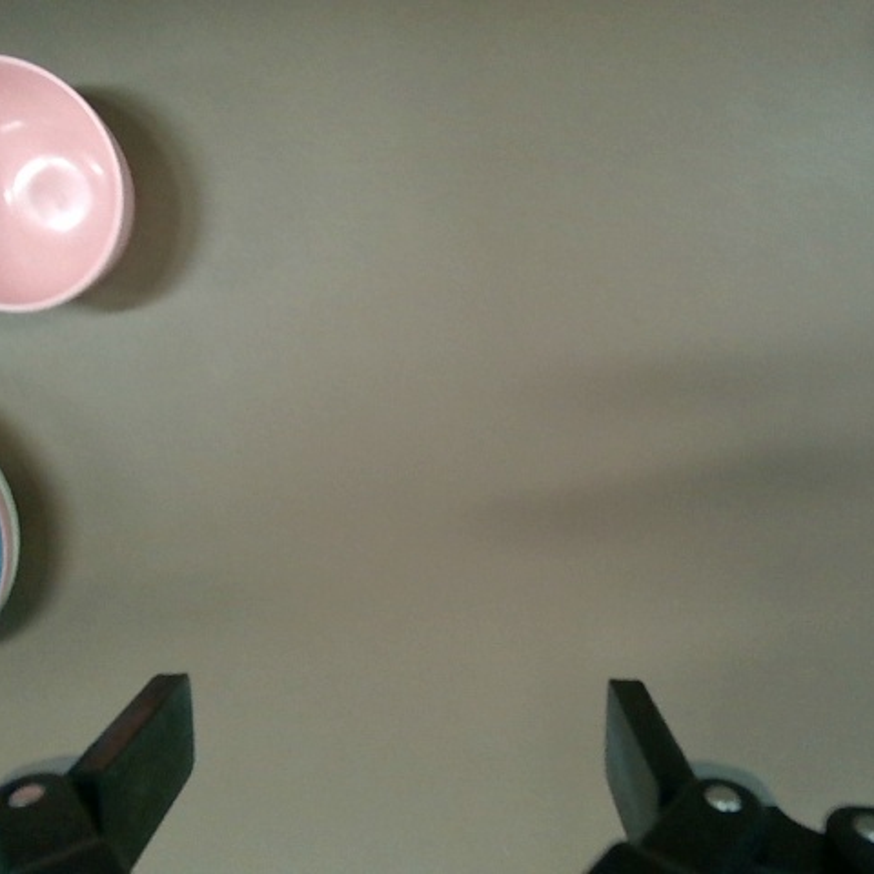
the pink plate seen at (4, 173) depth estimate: 16.7 in.
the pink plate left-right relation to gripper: Left.
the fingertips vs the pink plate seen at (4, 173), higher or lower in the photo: Lower.
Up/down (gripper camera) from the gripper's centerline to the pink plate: Up.
